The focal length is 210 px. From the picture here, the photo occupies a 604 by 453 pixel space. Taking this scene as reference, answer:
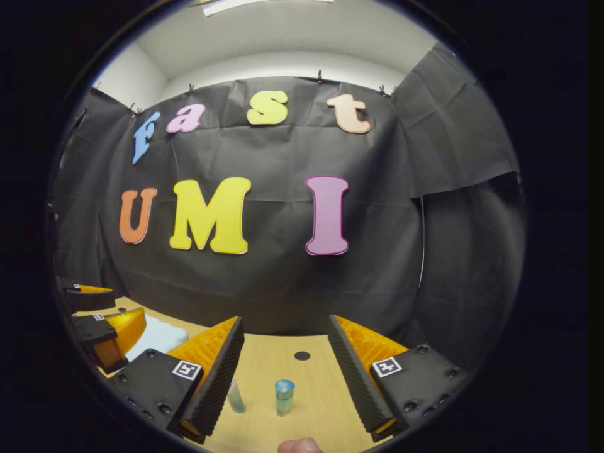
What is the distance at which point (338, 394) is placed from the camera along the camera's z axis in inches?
14.59

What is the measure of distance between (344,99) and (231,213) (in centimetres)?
82.6

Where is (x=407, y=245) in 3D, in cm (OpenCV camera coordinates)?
(45.2, 7.7, 79.9)

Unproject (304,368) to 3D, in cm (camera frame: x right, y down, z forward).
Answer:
(2.1, 50.5, 51.0)

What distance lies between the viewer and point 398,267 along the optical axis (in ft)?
2.570

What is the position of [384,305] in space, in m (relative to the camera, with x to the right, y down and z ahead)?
(0.361, 0.366, 0.769)

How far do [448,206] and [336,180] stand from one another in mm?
498

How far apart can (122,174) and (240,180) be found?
2.478 feet

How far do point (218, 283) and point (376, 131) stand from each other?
1001 millimetres

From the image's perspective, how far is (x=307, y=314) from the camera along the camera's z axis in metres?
0.738

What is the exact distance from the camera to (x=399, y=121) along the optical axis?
2.886 ft

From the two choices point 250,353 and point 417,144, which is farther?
point 417,144

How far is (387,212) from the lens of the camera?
803 mm

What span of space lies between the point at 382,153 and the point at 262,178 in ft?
1.755

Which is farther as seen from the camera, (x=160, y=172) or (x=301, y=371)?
(x=160, y=172)

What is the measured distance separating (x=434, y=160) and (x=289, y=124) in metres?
0.646

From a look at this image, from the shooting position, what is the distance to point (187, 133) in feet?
2.504

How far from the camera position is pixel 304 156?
779mm

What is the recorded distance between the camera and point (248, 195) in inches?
29.59

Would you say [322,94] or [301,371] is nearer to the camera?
[301,371]

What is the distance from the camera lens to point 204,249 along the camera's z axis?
73.9cm
